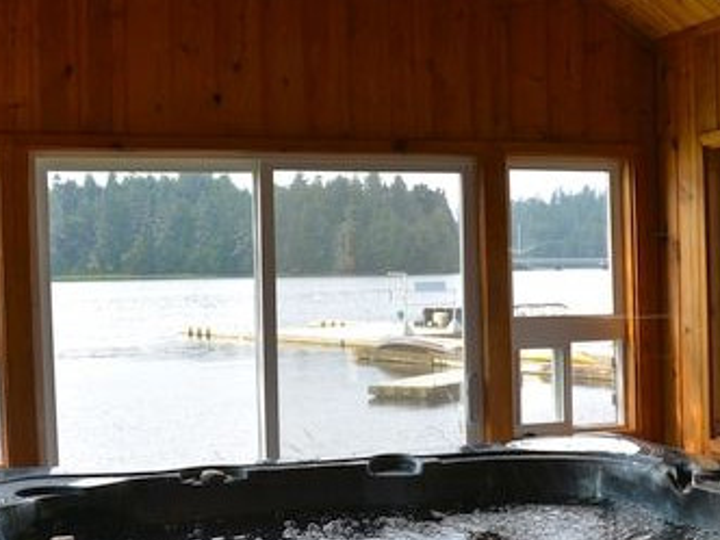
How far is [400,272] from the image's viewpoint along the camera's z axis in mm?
4616

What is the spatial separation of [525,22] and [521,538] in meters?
2.29

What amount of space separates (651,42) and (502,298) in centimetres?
109

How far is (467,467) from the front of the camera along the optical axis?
3.32 meters

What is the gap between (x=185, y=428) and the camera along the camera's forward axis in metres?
4.45

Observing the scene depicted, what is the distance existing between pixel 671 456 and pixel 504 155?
174 cm

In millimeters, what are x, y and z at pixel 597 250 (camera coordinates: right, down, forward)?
(880, -74, 4773)

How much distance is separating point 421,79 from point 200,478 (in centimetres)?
188

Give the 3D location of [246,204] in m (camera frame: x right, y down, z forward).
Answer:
(-0.38, -0.22, 4.50)

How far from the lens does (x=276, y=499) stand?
128 inches

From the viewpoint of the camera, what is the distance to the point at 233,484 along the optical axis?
3.23m

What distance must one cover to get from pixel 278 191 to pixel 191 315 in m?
0.51

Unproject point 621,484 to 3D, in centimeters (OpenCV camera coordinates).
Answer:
(65, 54, 320)

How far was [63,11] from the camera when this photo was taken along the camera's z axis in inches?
171

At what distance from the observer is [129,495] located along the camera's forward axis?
3143mm

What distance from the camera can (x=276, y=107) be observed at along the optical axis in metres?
4.45

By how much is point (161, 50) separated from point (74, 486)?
1770 mm

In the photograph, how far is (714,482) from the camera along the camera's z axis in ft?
9.41
